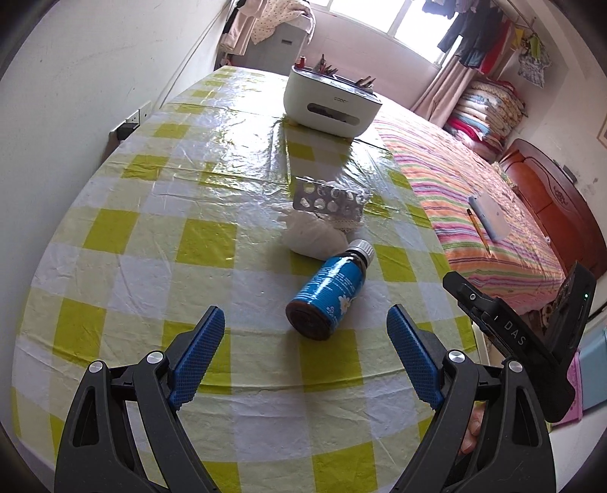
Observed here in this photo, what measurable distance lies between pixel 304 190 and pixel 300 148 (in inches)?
7.84

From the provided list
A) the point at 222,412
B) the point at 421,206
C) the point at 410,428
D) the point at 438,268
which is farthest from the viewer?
the point at 421,206

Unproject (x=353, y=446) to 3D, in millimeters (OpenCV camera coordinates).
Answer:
(41, 166, 141)

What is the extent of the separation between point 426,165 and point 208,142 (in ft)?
1.923

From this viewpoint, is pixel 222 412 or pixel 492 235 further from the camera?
pixel 492 235

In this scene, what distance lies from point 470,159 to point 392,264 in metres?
1.425

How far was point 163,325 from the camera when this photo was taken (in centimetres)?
15.7

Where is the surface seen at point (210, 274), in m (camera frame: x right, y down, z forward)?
(-0.085, 0.023, 0.200)

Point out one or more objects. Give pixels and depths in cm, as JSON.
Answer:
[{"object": "yellow-checked tablecloth", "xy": [152, 212], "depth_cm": 21.4}, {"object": "crumpled white tissue", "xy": [313, 237], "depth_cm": 23.2}, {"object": "empty silver pill blister pack", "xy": [329, 198], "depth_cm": 24.5}, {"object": "white organizer box", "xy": [330, 102], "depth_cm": 39.1}, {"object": "blue-labelled brown bottle", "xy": [329, 293], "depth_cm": 17.8}]

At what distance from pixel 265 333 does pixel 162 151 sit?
29.2cm

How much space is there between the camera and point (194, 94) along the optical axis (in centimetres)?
43.4

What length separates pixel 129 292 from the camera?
15.9cm

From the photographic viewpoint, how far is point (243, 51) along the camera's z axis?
1.173m

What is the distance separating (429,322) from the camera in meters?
0.248

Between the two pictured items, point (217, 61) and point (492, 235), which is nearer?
point (492, 235)

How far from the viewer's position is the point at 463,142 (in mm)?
1969

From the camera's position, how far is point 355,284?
197 mm

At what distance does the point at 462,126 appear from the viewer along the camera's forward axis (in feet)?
6.488
